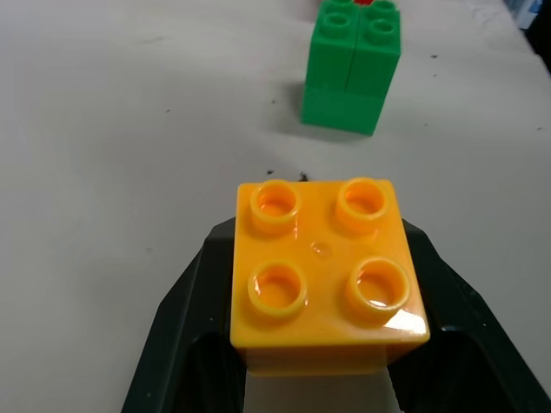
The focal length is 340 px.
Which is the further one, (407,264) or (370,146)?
(370,146)

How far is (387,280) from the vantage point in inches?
2.45

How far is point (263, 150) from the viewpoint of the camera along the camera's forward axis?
0.14 meters

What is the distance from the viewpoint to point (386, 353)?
0.213 ft

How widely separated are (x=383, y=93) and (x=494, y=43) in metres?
0.13

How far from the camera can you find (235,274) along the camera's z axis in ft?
0.21

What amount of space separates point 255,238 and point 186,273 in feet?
0.06

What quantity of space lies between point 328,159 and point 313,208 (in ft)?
0.24

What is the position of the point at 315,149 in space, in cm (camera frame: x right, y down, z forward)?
(1.7, -2.4, 14.4)

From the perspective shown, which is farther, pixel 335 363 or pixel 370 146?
pixel 370 146

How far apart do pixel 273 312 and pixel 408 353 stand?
0.095ft

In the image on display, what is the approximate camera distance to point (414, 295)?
0.206 feet

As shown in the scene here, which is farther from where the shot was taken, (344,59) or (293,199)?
(344,59)

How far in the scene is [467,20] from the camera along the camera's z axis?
220mm

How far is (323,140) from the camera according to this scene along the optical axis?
147 mm

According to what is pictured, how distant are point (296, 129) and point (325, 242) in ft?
0.31

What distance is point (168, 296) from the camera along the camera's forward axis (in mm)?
67

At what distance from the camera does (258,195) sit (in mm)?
70

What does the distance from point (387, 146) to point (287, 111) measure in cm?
4.7

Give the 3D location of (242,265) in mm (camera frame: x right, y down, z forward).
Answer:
(-6, 11, 66)

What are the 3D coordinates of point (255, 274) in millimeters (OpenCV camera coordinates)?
(-4, 12, 62)
